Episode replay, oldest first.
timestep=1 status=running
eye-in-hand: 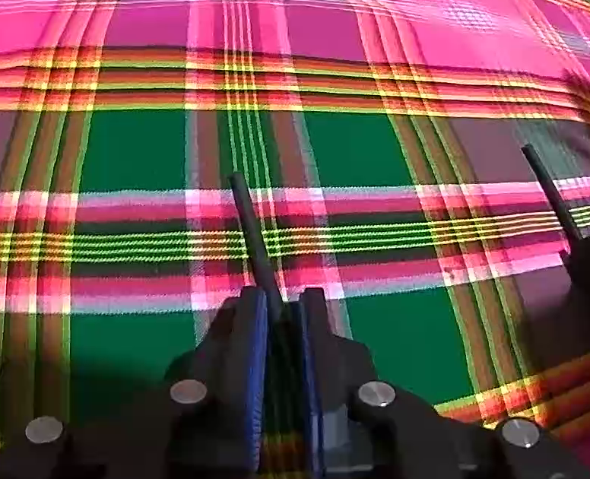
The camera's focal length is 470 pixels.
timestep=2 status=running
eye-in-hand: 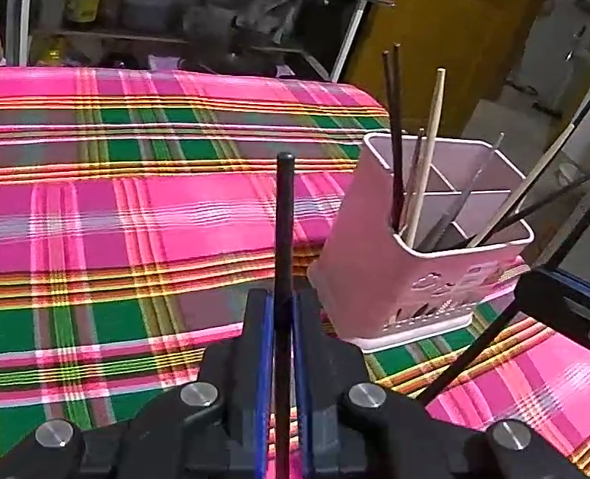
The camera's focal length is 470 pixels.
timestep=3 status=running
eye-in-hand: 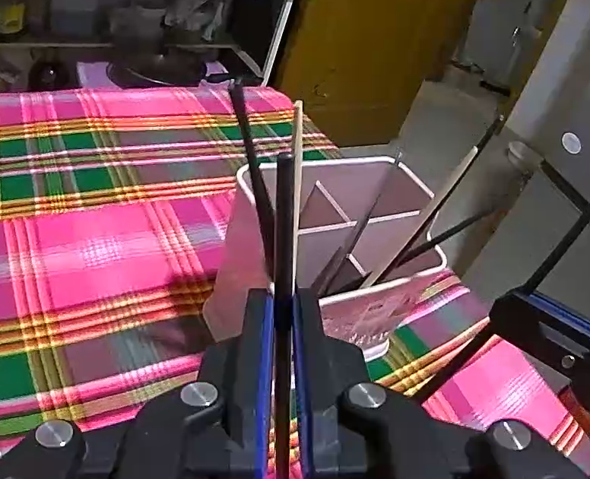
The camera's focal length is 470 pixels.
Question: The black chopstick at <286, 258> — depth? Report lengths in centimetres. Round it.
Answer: 12 centimetres.

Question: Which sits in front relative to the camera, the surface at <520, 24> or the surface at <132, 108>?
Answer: The surface at <132, 108>.

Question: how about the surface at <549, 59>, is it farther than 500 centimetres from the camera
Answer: No.

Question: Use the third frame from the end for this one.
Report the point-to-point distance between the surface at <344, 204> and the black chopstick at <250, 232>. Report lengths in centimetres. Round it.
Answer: 3 centimetres.

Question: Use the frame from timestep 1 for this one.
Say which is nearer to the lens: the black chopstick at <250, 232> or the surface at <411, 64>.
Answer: The black chopstick at <250, 232>.

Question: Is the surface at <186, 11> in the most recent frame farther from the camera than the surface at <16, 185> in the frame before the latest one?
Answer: Yes.

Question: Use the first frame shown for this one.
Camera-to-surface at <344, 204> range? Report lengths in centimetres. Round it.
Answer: 15 centimetres.

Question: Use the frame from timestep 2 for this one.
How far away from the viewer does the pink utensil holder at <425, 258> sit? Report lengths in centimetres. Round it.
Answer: 30 centimetres.

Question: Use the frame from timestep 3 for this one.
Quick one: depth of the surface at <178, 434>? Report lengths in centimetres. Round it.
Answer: 7 centimetres.

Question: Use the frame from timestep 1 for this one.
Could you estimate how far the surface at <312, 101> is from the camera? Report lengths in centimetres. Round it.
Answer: 17 centimetres.

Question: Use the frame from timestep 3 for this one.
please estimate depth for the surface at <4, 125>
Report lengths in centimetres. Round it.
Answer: 45 centimetres.

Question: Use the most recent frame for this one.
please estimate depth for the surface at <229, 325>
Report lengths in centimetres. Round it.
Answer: 35 centimetres.

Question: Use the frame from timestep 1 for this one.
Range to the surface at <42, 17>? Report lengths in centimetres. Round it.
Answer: 17 centimetres.

